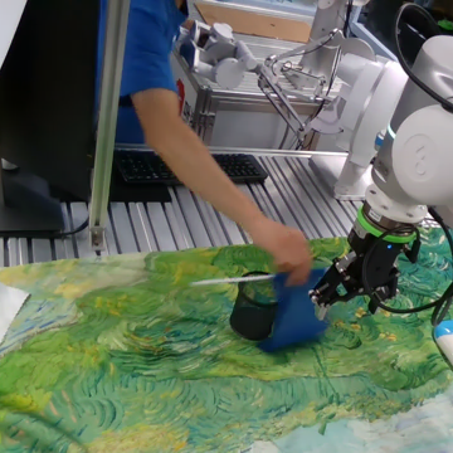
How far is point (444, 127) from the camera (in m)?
0.529
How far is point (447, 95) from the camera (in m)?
0.631
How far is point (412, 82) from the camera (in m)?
0.686
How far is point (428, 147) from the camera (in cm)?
54.3
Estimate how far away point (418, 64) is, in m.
0.676
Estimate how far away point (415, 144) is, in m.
0.554
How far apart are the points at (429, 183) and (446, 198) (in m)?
0.021
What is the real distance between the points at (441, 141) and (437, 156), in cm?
1.5
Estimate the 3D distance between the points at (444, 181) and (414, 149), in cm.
4.6
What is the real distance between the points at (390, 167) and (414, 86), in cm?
10.7
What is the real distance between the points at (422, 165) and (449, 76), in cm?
14.1
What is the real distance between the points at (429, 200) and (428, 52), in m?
0.201
